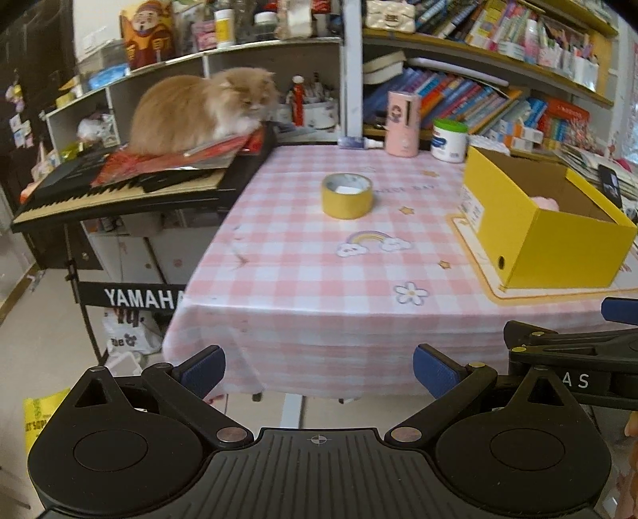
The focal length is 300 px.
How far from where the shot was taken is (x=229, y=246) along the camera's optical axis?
0.410m

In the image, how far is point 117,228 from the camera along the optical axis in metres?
1.049

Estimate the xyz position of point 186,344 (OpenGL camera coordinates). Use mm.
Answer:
(-178, -91, -360)

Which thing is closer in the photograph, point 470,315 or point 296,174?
point 470,315

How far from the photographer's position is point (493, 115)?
0.711 meters

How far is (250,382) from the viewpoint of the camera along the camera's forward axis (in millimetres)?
410

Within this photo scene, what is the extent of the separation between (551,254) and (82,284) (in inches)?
54.78

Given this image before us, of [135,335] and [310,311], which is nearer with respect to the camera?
[310,311]

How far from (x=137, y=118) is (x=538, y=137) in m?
1.159

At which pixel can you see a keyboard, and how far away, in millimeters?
(120, 192), 583 millimeters

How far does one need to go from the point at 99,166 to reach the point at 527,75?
1386 millimetres

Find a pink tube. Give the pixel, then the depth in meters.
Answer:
[403, 124], 0.634 meters

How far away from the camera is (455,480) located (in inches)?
1.68

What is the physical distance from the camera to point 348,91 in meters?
0.662

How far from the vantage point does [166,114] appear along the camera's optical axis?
1.847 feet

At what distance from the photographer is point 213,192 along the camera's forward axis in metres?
0.552

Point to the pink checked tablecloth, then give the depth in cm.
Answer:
(303,264), 37.5 cm

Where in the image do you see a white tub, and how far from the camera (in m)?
[449, 140], 0.638 m

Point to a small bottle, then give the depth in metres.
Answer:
(357, 142), 0.714 metres

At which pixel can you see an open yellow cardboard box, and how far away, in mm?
(538, 224), 265 mm

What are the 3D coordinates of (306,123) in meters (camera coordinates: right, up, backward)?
(-0.047, 0.492, -0.879)

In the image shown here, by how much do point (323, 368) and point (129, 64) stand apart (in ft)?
3.258

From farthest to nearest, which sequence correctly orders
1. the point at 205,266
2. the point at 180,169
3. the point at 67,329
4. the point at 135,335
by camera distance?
the point at 67,329
the point at 135,335
the point at 180,169
the point at 205,266
